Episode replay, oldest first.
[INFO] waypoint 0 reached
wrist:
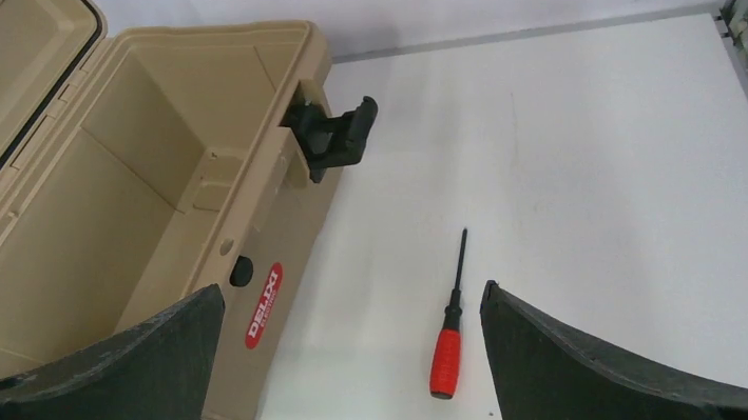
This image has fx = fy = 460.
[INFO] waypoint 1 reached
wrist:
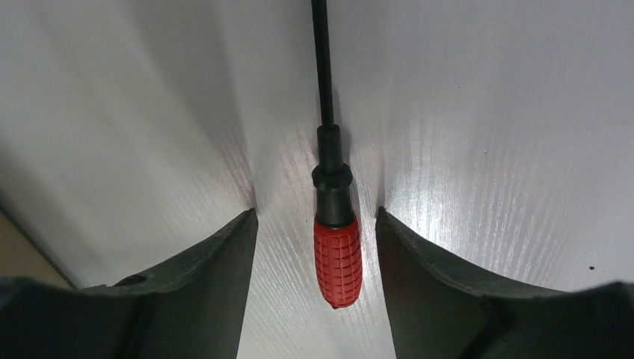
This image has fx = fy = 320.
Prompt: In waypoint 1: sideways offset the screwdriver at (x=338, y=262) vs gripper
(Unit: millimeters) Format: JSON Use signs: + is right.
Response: {"right_mm": 10}

